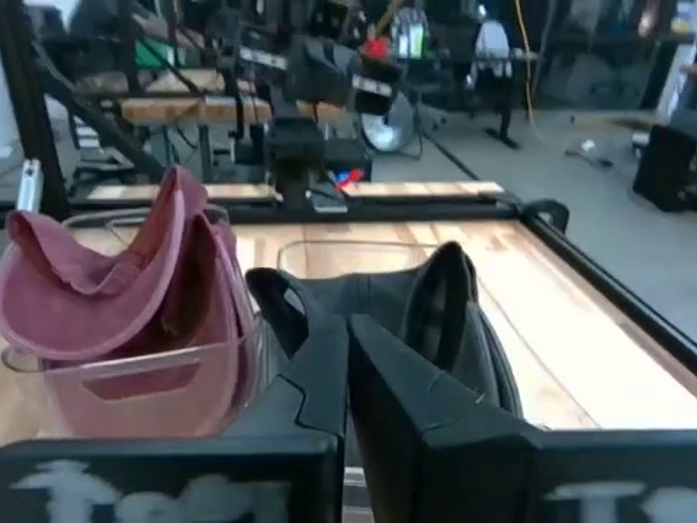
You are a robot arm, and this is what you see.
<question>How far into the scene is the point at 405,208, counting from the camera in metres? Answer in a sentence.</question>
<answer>The point at 405,208 has a depth from the camera of 0.78 m.</answer>
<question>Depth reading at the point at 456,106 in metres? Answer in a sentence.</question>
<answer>In camera coordinates, the point at 456,106 has a depth of 4.95 m.</answer>
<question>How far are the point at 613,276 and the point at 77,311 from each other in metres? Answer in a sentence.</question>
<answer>The actual distance between the point at 613,276 and the point at 77,311 is close to 0.59 m.</answer>
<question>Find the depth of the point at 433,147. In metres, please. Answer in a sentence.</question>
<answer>From the lens, the point at 433,147 is about 4.31 m away.</answer>
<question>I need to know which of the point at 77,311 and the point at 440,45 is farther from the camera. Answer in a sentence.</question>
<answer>Between the point at 77,311 and the point at 440,45, the greater distance from the camera belongs to the point at 440,45.</answer>
